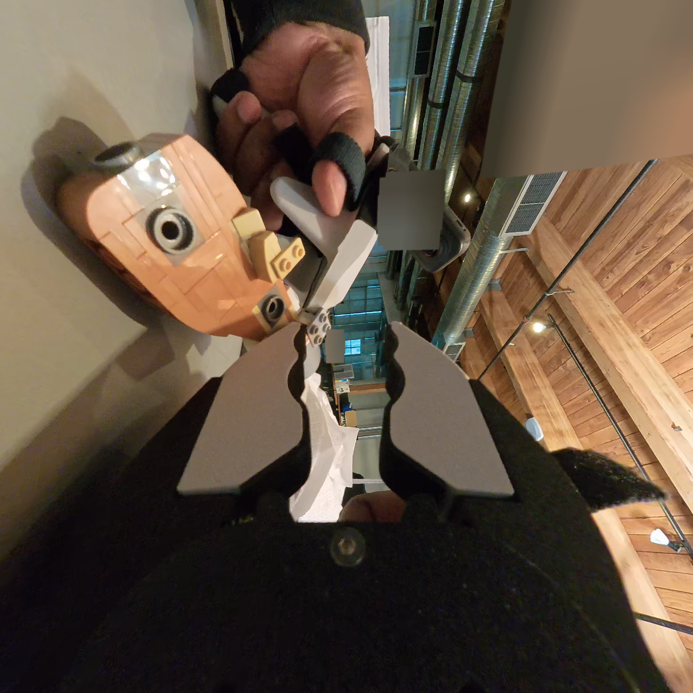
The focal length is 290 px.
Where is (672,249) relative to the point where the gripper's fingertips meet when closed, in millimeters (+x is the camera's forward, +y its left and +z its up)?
(2021, -2428, 709)

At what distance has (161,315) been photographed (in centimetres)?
11.0

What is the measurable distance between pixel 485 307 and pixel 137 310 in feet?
15.442

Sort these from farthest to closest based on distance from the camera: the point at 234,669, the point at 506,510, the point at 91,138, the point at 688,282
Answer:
1. the point at 688,282
2. the point at 91,138
3. the point at 506,510
4. the point at 234,669

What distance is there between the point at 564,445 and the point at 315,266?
404.5 centimetres

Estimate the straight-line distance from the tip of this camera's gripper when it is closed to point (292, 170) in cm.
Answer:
9.8

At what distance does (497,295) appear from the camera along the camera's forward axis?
436.6 centimetres

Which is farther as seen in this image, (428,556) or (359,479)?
(359,479)

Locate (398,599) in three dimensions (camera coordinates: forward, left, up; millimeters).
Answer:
(44, -8, -38)

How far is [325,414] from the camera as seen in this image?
0.384 m

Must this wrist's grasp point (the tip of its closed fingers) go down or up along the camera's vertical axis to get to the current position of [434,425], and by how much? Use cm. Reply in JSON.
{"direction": "down", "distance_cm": 3.1}

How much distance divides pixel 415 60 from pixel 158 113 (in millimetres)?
6921

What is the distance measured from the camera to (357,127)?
15.6 centimetres

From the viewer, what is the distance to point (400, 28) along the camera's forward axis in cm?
478.6

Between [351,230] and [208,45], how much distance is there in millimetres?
164

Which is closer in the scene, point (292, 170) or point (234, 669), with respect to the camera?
point (234, 669)

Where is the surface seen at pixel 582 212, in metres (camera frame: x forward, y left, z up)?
(2.909, -2.360, 1.345)

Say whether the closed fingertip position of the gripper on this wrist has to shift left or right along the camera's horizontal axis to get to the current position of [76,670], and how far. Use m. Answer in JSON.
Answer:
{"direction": "left", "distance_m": 0.035}

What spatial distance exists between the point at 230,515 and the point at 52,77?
11.6cm

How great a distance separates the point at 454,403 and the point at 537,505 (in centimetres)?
3.0

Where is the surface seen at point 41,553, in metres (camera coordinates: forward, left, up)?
(0.061, 0.064, -0.044)

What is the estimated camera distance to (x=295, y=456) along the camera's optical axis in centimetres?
7.0

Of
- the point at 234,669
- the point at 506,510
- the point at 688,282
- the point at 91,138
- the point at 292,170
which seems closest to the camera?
the point at 234,669

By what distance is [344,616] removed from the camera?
0.138 feet

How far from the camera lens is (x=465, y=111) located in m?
3.987

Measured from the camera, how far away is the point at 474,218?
13.784ft

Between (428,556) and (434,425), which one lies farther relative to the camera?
(434,425)
